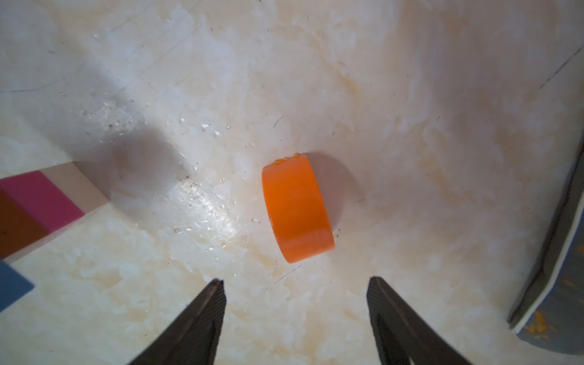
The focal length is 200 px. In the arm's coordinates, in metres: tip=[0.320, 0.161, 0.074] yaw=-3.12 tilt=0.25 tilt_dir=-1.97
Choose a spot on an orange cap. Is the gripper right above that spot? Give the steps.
Orange cap: at (297, 210)
Where the gripper would land: (290, 258)
Gap right in the image ≈ 0.003 m
Gap up in the image ≈ 0.029 m
Image right, in the arm's axes = (cos(yaw), sin(yaw)) = (cos(-3.12), sin(-3.12)) = (-1.000, -0.022)
Image up, in the arm's axes = (-sin(yaw), cos(yaw)) = (0.022, -1.000)
Move = gap right · image right + gap up · image up = 0.003 · (-1.000, -0.022) + 0.029 · (0.022, -1.000) = (-0.002, -0.029) m
New position = tip + move = (0.320, 0.161) + (-0.002, -0.029) = (0.318, 0.132) m
Length of the move = √((-0.002)² + (-0.029)²) = 0.029 m
Lined up (within 0.02 m)? 0.029 ≥ 0.02, so no
